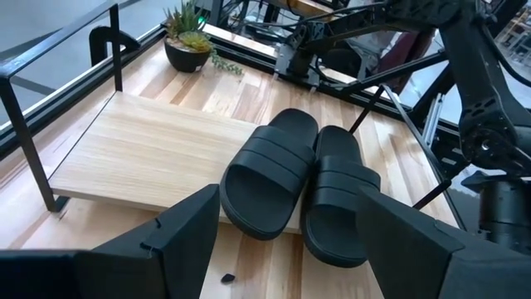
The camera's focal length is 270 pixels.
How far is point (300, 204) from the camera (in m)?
0.344
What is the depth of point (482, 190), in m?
0.344
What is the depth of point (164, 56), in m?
0.642
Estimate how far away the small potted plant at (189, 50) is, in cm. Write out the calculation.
Actual size ≈ 9.8 cm
Edge pixels: (170, 63), (207, 39)
Apparent size = √((207 − 170)² + (63 − 39)²) = 44 px
Distance = focal length × actual size ÷ apparent size = 270 × 9.8 ÷ 44 = 60.1 cm
